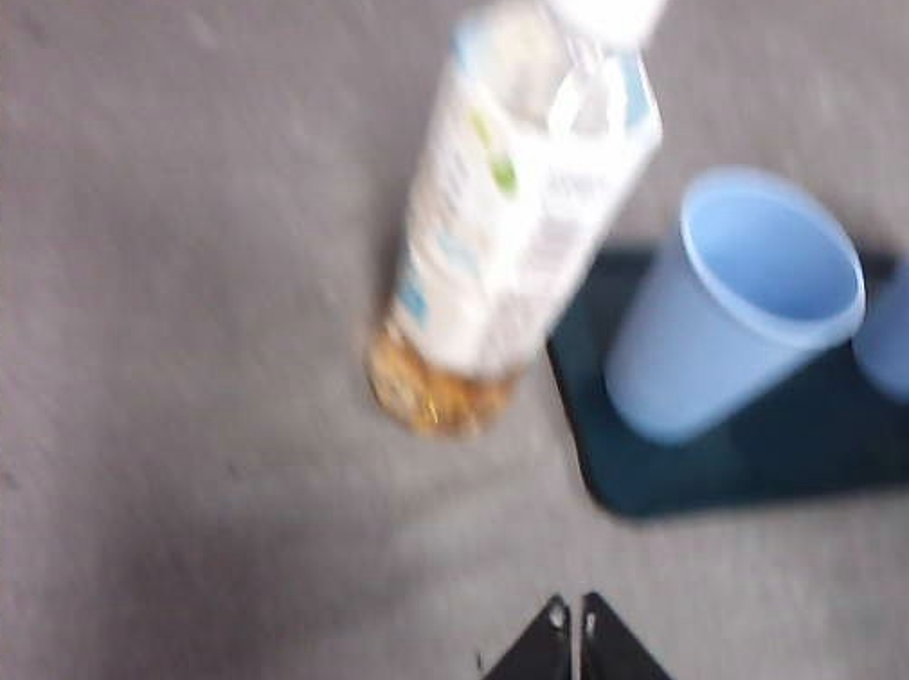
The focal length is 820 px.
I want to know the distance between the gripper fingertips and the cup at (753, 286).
Approx. 0.287 m
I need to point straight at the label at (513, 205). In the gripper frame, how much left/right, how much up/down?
Left by 0.021 m, up by 0.046 m
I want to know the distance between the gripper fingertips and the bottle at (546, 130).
Approx. 0.156 m
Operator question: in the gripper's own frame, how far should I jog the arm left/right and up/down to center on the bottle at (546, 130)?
Left by 0.010 m, up by 0.068 m
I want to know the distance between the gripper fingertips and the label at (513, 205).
Approx. 0.162 m
